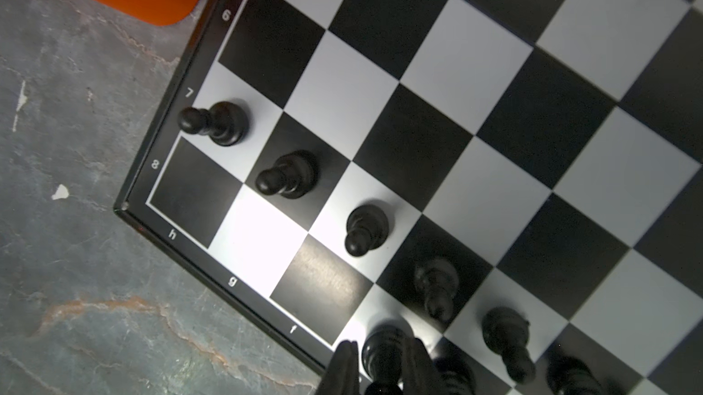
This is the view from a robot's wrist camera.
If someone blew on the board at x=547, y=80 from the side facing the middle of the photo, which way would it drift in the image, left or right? Right
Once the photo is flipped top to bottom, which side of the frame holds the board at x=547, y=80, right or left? Right
